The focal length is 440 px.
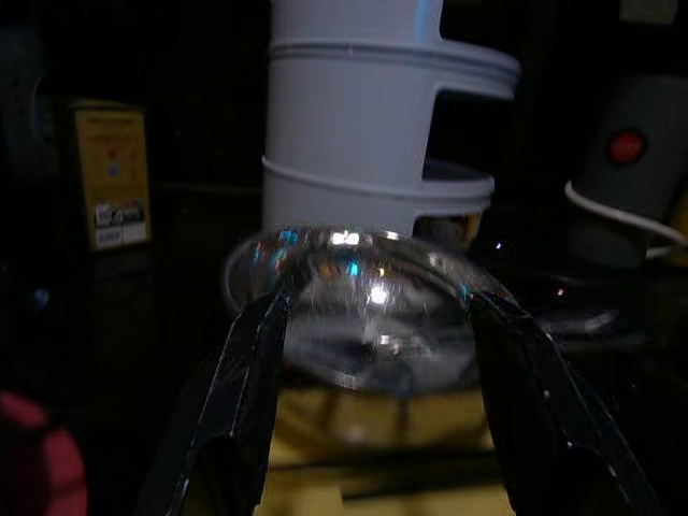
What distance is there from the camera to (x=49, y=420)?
0.206m

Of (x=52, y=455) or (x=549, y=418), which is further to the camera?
(x=52, y=455)

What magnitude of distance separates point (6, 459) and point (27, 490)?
23 mm

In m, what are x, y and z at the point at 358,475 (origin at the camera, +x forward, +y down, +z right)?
(0.199, 0.102, 0.005)

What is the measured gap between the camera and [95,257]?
42.7 centimetres

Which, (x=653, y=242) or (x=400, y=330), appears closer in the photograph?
(x=400, y=330)

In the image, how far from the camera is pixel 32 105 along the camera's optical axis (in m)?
0.338

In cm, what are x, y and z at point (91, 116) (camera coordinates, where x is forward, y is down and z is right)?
(40.5, -12.7, -23.9)

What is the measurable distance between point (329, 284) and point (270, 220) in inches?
6.73

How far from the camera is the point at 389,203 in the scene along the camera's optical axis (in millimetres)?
358

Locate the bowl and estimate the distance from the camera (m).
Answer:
[360,312], 0.257 m

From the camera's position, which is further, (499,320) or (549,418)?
(499,320)

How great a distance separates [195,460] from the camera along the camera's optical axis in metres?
0.061

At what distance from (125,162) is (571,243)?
1.876ft

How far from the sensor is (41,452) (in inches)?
7.51

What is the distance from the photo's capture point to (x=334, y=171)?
35.8 cm

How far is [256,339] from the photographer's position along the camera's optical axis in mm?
82

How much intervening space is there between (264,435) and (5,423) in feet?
0.644
